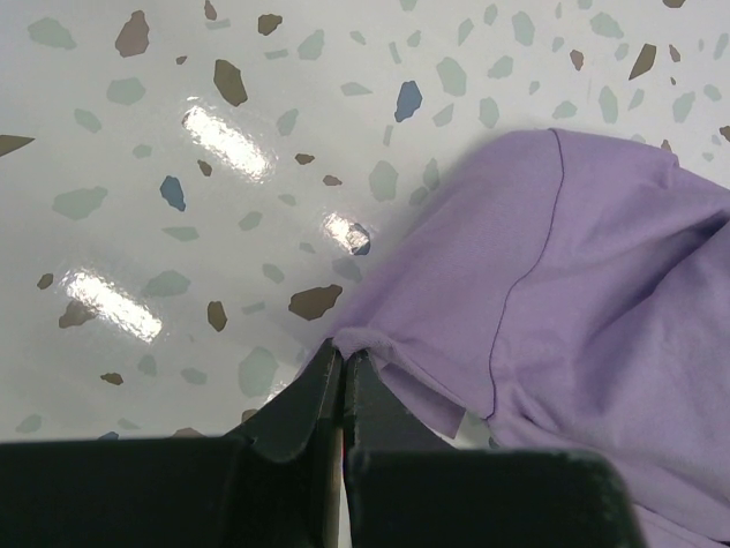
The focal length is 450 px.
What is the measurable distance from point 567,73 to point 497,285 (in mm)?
130

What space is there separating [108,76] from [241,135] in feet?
0.192

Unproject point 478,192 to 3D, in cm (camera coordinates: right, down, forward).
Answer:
(5.3, -3.8, 20.9)

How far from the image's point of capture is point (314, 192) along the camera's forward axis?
0.702ft

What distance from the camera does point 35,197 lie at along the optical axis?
0.187 m

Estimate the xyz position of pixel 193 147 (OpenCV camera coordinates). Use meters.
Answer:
(-0.076, -0.056, 0.200)

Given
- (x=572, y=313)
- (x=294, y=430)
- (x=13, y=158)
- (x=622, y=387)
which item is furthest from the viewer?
(x=572, y=313)

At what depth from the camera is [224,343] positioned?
0.207 meters

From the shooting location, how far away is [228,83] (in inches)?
7.99

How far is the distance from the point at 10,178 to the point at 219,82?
9.4 centimetres

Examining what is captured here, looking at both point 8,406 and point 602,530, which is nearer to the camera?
point 602,530

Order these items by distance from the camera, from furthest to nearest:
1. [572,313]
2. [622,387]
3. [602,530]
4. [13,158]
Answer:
[572,313] > [622,387] > [13,158] > [602,530]

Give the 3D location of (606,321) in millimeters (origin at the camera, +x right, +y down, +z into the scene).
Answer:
(124, 24, 228)

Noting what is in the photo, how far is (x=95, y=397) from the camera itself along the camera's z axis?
0.195 metres

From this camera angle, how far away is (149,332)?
0.199 meters

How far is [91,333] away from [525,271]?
0.651ft

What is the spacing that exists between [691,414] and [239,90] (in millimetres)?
258

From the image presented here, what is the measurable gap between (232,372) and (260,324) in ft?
0.083

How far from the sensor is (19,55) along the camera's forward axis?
0.601 feet

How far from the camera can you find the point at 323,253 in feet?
0.710

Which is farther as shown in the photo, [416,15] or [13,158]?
[416,15]

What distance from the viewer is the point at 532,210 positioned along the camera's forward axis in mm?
213

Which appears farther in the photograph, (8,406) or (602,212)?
(602,212)
